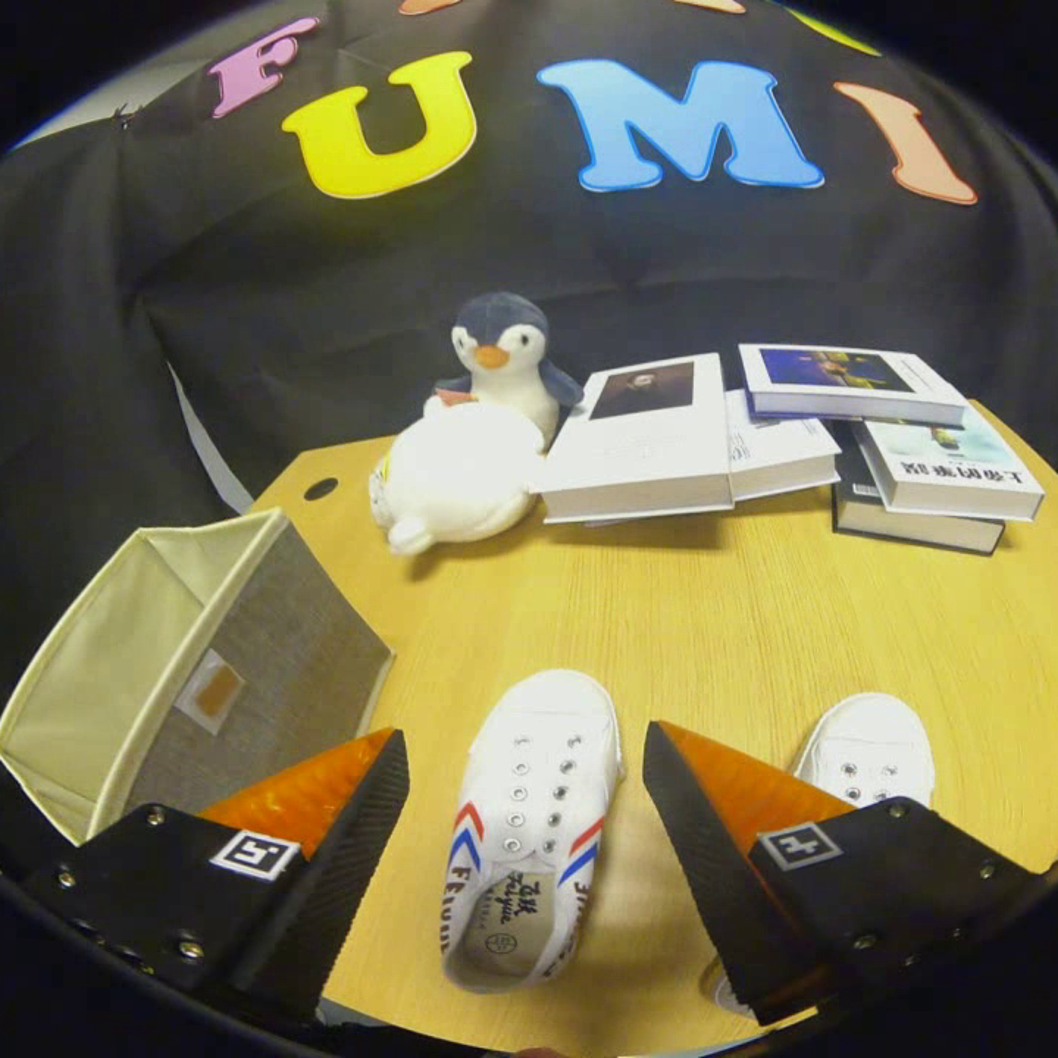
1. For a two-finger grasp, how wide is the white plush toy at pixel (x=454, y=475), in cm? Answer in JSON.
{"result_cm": 16.9}
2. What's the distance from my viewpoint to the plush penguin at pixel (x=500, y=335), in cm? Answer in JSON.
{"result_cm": 44.3}
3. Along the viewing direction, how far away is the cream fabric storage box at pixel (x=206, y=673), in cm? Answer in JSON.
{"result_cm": 19.4}
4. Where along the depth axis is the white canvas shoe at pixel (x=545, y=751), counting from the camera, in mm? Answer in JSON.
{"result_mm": 226}
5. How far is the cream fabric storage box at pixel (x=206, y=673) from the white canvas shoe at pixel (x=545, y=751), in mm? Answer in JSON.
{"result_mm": 178}
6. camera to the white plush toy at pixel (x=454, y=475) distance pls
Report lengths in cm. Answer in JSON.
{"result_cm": 41.6}
